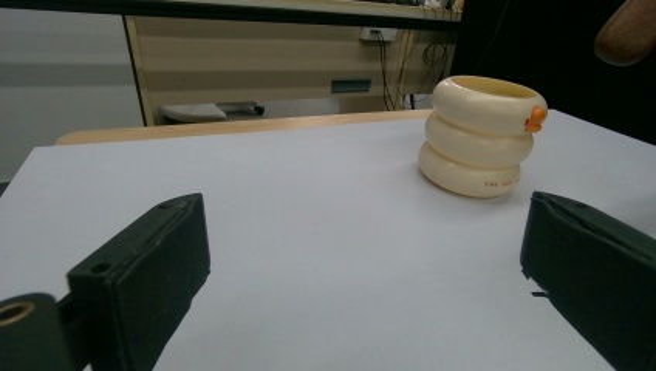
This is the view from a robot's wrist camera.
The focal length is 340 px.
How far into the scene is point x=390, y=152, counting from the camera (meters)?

Looks like 0.405 m.

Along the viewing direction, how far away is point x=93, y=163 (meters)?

That's 0.323 m.

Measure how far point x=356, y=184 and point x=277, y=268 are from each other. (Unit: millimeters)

I'd say 134 mm.

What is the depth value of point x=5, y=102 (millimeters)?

That's 1076 mm.

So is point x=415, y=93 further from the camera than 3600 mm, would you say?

Nope.

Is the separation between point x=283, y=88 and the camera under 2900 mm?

Yep.

